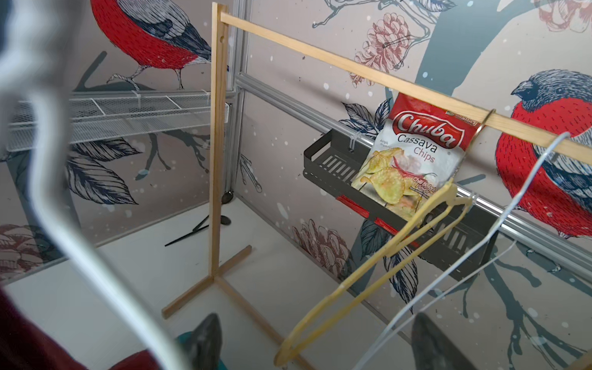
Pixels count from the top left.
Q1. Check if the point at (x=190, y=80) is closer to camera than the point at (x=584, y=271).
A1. no

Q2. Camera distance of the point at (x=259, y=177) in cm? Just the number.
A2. 97.7

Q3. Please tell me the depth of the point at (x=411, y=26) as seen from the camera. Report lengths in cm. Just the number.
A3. 51.7

